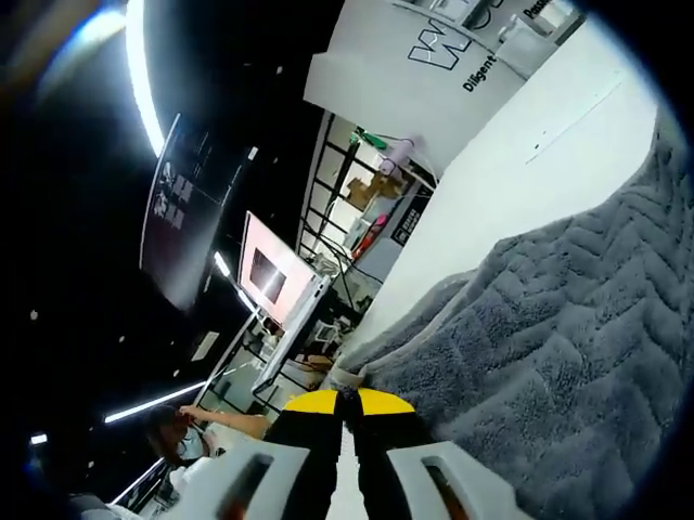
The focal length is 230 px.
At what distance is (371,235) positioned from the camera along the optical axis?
7.641ft

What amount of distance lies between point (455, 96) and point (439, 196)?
6.524 ft

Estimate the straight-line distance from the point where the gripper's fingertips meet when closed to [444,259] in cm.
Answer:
26.3

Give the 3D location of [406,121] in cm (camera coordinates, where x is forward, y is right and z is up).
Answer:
(201.7, 62.3, 172.4)

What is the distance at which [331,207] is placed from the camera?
4.951 m

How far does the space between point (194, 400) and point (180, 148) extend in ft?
21.142

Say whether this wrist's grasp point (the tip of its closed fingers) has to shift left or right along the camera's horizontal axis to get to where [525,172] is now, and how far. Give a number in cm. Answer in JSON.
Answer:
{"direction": "right", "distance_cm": 22.8}

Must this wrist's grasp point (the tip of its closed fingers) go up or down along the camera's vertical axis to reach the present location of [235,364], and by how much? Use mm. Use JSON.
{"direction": "down", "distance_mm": 2256}

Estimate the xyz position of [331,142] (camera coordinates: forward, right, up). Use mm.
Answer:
(3499, -311, 2406)

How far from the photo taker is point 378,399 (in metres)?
0.091

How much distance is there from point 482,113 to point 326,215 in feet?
13.438

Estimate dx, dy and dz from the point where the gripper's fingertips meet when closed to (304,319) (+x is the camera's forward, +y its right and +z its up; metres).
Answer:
(0.303, -0.097, -0.021)

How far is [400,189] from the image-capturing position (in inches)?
97.79

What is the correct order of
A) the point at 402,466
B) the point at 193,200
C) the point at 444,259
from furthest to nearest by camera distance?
1. the point at 193,200
2. the point at 444,259
3. the point at 402,466

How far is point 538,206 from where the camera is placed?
16.6 centimetres

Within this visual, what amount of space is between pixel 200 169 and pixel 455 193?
653 mm

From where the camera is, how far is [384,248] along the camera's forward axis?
221.6cm

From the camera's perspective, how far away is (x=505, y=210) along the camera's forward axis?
0.229m

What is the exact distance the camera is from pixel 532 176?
19.5 centimetres

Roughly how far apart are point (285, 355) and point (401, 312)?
0.215 m

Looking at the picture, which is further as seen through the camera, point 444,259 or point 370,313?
point 370,313

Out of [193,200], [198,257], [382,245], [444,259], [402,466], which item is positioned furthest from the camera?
[382,245]

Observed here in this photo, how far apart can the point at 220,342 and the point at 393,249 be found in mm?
5066

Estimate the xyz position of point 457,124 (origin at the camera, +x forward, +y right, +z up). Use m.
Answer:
(1.778, 1.121, 1.616)

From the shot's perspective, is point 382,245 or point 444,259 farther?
point 382,245

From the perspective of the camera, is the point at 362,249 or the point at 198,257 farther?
the point at 362,249

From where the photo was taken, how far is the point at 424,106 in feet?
5.906
